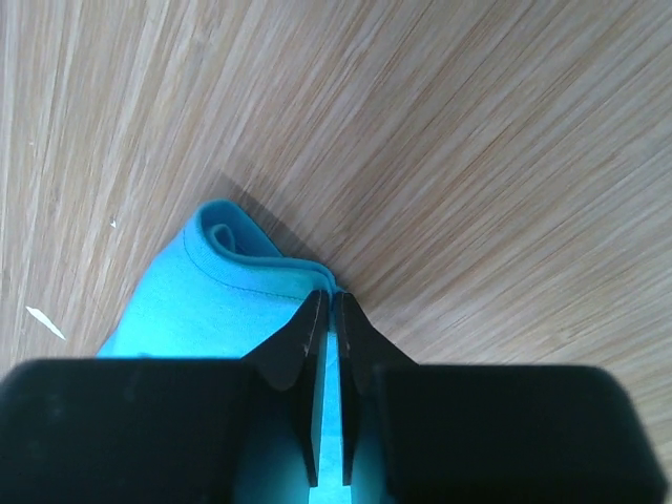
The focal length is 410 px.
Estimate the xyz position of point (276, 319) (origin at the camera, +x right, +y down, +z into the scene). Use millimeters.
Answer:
(-24, 26, 160)

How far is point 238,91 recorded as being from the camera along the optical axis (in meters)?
0.126

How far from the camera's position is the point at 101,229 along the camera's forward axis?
7.21 inches

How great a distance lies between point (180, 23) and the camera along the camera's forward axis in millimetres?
122

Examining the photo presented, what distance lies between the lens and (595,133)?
98 millimetres

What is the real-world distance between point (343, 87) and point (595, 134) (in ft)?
0.213

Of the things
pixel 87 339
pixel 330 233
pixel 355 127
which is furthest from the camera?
pixel 87 339

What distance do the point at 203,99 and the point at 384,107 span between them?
0.060 meters

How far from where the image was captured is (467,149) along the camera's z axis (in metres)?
0.110

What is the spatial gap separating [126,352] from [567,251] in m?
0.205

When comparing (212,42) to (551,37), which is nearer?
(551,37)

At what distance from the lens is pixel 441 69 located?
103 mm

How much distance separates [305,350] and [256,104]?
7.7cm

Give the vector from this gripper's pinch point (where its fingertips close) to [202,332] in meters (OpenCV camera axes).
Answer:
(-0.057, 0.017, 0.031)

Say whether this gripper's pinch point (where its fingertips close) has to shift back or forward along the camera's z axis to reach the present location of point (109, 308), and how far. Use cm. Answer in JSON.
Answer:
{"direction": "forward", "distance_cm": 6.3}

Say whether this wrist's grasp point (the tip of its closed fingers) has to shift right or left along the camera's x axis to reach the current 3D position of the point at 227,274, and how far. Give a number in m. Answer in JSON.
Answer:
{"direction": "left", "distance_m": 0.037}

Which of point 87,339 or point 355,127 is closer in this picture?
point 355,127

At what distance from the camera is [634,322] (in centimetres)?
11.7

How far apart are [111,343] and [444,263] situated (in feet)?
0.614

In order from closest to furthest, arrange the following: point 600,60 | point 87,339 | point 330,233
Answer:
1. point 600,60
2. point 330,233
3. point 87,339

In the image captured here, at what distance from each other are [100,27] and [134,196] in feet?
0.198

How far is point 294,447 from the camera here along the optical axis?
0.070m

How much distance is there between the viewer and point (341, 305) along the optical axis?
0.127m

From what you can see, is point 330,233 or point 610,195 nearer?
point 610,195

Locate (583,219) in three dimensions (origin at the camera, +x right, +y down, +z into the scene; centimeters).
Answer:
(6.5, -0.8, 10.8)

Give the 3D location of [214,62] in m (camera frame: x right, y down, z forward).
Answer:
(-0.037, -0.058, 0.124)

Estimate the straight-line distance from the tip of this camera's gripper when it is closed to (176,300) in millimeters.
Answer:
70
